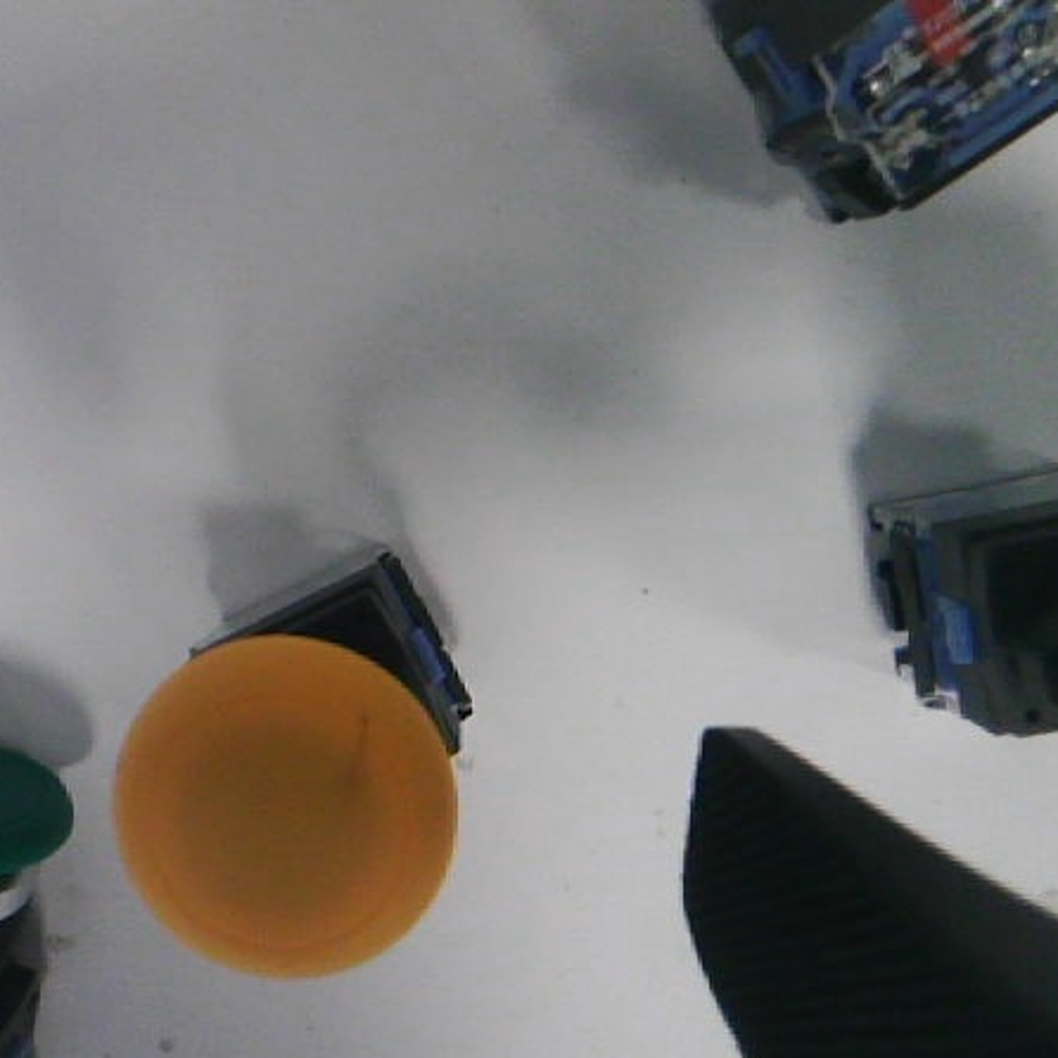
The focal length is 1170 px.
(1) Determine whether the yellow button at (285,795) is narrower than 6 centimeters.
Solution: Yes.
(2) Roughly how far is the yellow button at (285,795) from the green button at (17,795) in the actual scene? In cm, please. Tell me briefly.
Solution: Somewhere around 8.1 centimeters.
